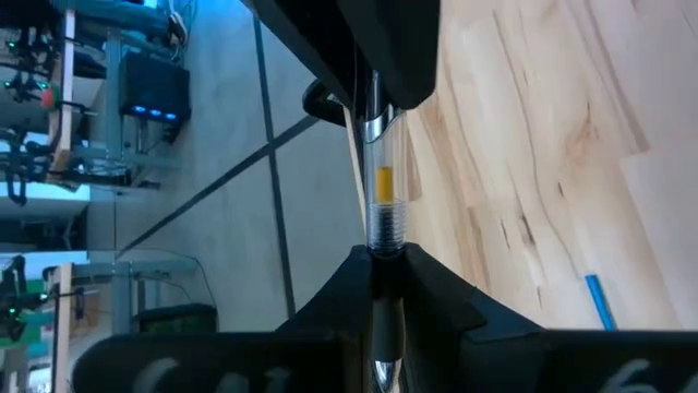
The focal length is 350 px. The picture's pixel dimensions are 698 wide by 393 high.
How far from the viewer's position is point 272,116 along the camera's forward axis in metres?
2.252

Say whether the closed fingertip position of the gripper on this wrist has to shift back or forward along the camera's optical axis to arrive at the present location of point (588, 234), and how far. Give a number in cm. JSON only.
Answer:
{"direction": "forward", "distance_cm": 17.2}

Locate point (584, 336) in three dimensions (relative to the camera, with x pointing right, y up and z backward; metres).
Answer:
(0.023, -0.013, -0.035)

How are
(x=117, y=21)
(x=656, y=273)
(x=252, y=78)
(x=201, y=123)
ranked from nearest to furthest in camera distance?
(x=656, y=273) → (x=252, y=78) → (x=201, y=123) → (x=117, y=21)

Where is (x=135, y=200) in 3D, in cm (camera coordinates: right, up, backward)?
(-259.6, 0.8, -419.9)

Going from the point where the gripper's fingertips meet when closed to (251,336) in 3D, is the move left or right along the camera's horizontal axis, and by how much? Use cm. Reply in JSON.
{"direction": "left", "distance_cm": 2.0}

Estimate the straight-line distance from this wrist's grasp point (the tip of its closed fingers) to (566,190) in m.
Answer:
0.253

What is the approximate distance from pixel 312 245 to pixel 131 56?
8.499ft

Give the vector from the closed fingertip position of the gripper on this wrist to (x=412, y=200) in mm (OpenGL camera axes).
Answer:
(58, 20, -293)

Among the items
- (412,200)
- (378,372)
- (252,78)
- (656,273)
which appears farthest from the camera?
(252,78)

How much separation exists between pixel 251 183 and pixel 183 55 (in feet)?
6.530

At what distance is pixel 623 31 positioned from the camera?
27.4 cm

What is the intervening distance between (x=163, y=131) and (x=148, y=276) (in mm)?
1434

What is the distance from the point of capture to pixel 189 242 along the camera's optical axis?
307.0 cm

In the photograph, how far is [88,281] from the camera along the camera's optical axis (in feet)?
8.446

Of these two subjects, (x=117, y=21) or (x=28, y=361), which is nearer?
(x=28, y=361)

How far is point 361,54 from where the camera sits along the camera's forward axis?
0.085 m

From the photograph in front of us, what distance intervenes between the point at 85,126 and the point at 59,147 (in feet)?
2.019

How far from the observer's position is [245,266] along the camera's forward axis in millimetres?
2357

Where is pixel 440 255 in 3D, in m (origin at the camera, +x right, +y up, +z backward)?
(0.092, -0.058, -0.374)

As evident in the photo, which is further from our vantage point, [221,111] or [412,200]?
[221,111]

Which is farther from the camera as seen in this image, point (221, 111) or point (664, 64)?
point (221, 111)

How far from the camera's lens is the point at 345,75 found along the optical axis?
0.088 m

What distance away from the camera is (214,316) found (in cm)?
262.7

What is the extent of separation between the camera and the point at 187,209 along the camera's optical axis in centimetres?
316.0

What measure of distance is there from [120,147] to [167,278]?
127.7cm

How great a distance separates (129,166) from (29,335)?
5.263 ft
